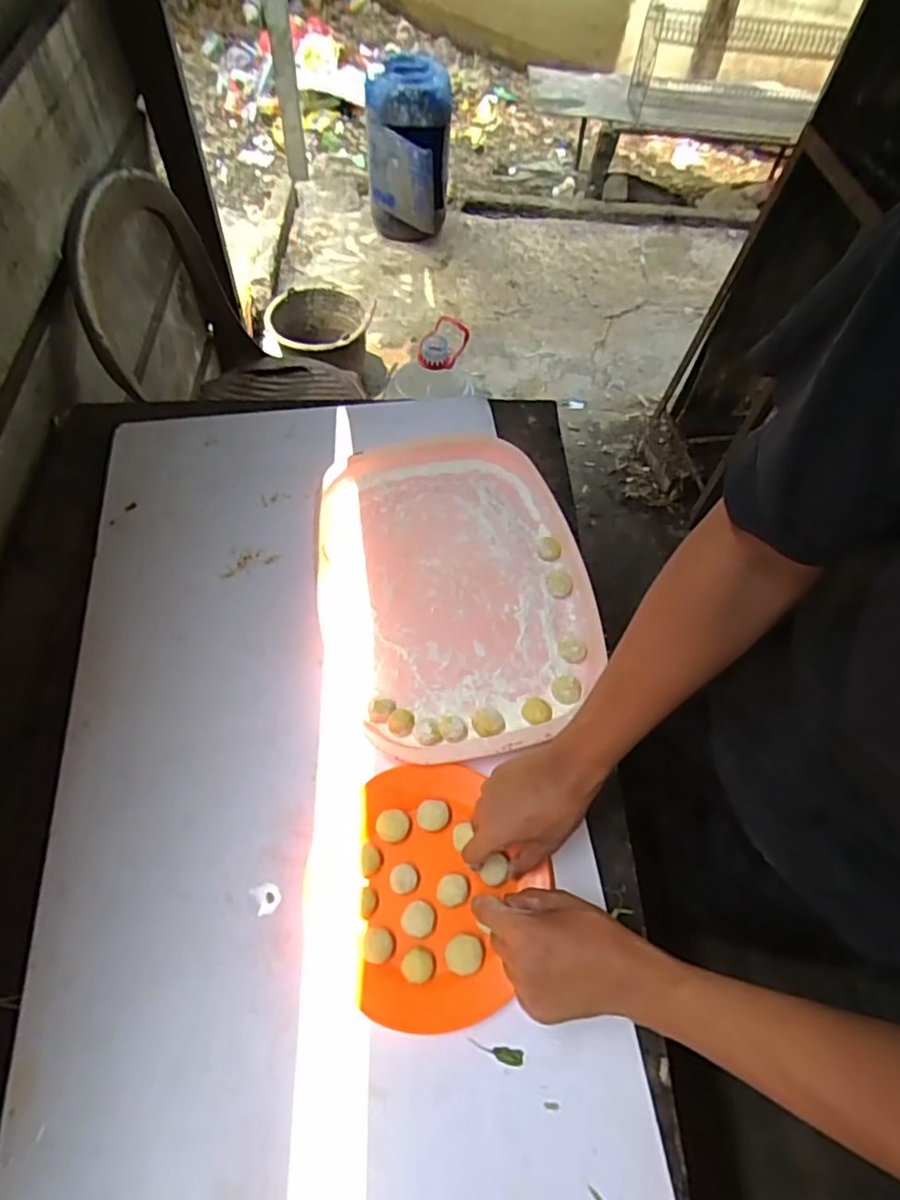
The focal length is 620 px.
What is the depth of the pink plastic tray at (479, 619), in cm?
72.7
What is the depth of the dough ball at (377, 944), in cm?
55.5
